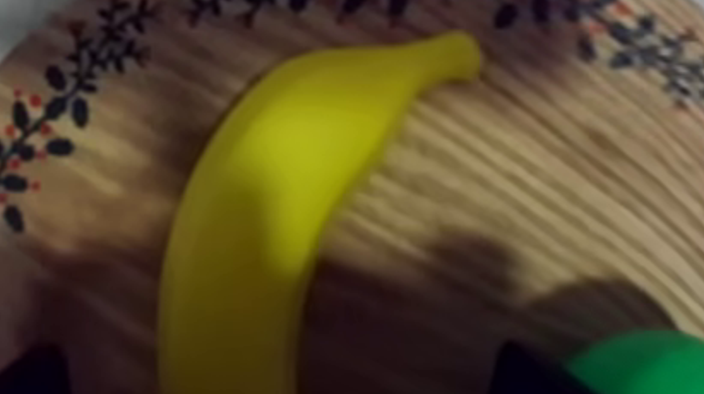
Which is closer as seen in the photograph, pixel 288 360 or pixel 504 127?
pixel 288 360

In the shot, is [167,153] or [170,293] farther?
[167,153]

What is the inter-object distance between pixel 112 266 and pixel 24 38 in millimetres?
64

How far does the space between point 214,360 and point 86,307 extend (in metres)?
0.05

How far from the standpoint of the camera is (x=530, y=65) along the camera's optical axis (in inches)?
6.36

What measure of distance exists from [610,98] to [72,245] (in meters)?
0.14

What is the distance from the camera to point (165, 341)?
0.441 feet

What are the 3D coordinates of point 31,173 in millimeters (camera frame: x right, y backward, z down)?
(-82, -157, -7)

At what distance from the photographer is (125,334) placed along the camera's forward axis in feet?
0.53

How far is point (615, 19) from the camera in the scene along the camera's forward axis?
0.523 ft

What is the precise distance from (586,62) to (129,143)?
11.7 cm

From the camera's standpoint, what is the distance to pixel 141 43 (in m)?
0.16

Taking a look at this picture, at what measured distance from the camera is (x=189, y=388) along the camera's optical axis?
13.4 centimetres

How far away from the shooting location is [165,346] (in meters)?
0.13

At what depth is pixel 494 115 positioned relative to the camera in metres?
0.16

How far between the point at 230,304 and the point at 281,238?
0.056ft

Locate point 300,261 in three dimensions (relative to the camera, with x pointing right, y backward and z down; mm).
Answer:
(-11, -136, 13)

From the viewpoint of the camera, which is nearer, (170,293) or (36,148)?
(170,293)

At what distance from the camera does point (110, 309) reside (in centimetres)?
16.2

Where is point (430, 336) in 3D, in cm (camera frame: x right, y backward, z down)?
(2.0, -16.9, 3.6)
